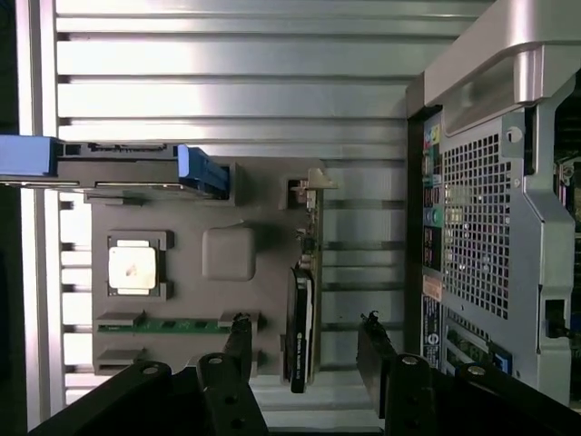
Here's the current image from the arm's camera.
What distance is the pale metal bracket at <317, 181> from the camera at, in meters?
Roughly 0.216 m
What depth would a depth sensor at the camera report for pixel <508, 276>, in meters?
Roughly 0.204 m
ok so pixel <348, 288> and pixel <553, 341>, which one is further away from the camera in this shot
Pixel <348, 288>
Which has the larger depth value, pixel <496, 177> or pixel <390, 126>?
Pixel <390, 126>
